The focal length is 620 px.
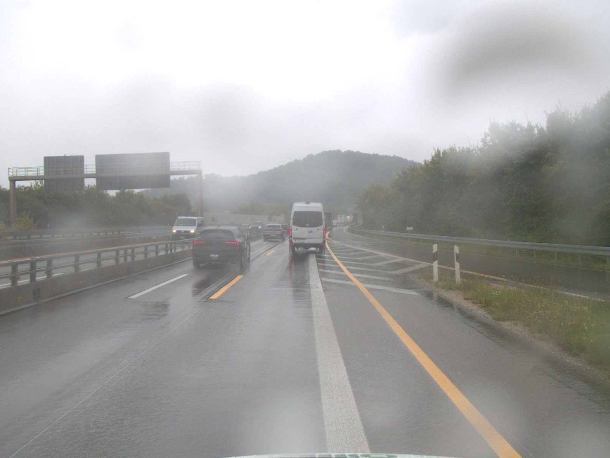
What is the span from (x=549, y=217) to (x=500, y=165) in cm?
865

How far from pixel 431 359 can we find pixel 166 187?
238 feet

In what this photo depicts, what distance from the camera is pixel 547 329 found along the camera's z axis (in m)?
9.13

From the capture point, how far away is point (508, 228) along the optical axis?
1585 inches

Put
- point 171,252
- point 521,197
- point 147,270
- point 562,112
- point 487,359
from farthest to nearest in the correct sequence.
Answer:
1. point 521,197
2. point 562,112
3. point 171,252
4. point 147,270
5. point 487,359

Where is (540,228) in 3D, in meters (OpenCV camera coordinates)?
(13.62, -0.05, 35.36)

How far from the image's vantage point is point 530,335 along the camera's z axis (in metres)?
8.94

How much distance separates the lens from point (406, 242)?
5308cm

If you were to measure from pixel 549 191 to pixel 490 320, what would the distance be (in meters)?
27.4

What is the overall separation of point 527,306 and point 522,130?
33685 millimetres

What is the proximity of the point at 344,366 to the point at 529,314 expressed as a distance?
4675 millimetres

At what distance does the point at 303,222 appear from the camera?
32.3 m

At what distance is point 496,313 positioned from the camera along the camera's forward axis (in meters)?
10.9

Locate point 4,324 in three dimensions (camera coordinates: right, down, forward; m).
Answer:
(-5.14, 1.55, 10.61)

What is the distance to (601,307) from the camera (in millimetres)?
10983

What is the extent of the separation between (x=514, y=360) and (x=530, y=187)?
1282 inches

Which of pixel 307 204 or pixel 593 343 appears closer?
pixel 593 343

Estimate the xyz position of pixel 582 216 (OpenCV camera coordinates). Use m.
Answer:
(14.50, -0.60, 31.93)

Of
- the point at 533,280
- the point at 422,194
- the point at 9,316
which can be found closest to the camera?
the point at 9,316

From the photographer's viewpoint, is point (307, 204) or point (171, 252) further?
point (307, 204)

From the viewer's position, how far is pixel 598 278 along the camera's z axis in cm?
2415

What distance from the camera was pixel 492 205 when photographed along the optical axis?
144 feet

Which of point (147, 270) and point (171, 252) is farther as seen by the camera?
point (171, 252)
